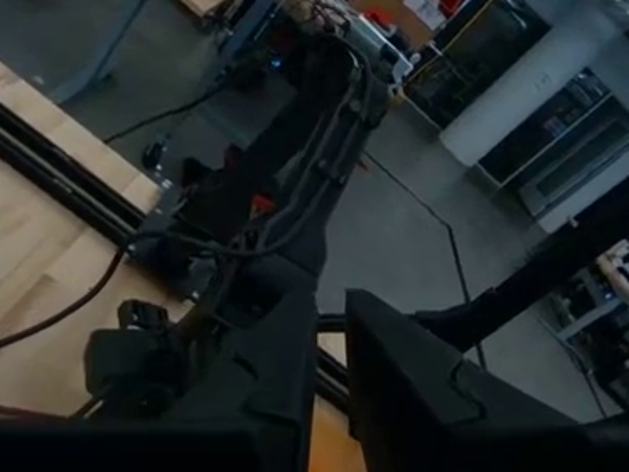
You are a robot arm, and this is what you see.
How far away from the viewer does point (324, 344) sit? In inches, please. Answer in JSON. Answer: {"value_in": 35.7}
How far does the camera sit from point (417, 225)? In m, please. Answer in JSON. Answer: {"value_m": 4.785}
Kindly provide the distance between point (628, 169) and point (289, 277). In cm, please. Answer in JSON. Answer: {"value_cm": 607.6}
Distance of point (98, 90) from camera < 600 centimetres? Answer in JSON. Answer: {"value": true}
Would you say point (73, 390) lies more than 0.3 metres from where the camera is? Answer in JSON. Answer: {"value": true}
